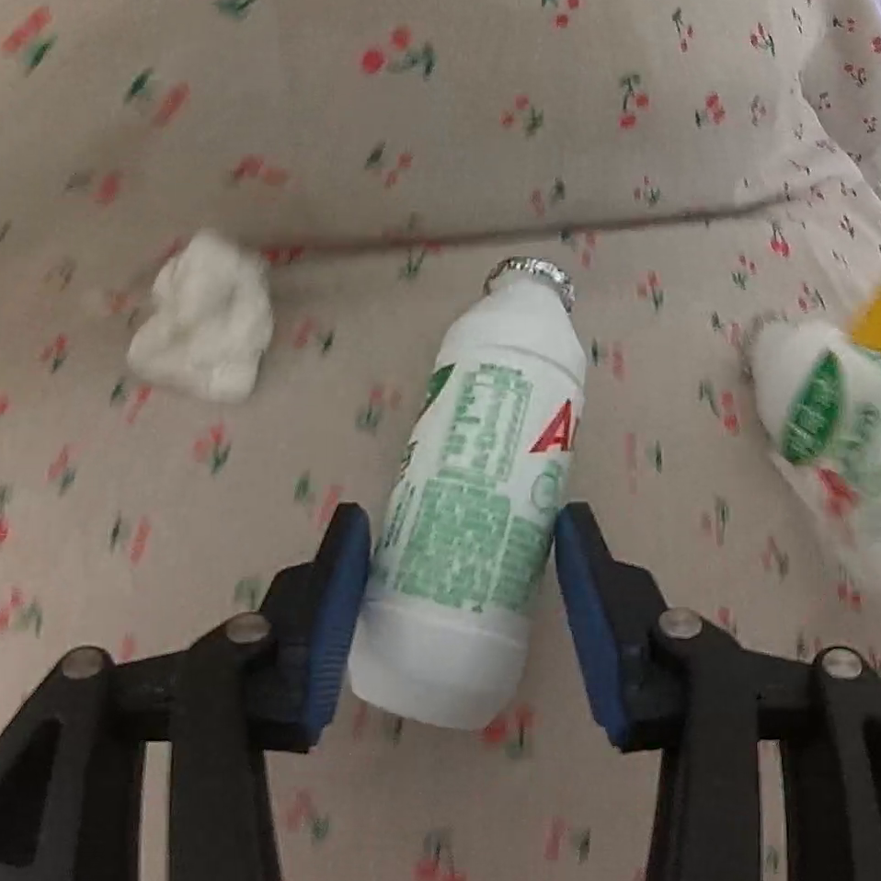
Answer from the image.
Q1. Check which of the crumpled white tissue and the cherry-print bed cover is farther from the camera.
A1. crumpled white tissue

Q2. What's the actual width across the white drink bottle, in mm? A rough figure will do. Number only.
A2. 35

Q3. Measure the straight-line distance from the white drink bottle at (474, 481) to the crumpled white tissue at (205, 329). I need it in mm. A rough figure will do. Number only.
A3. 84

